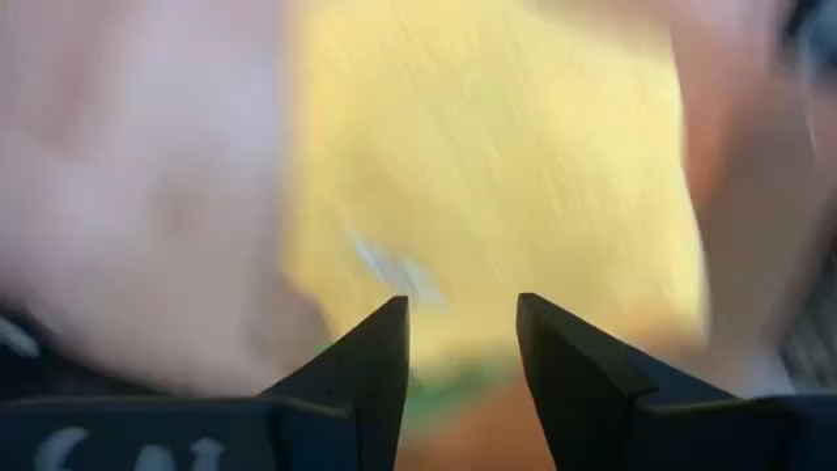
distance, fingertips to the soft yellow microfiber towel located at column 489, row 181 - 0.12 metres.
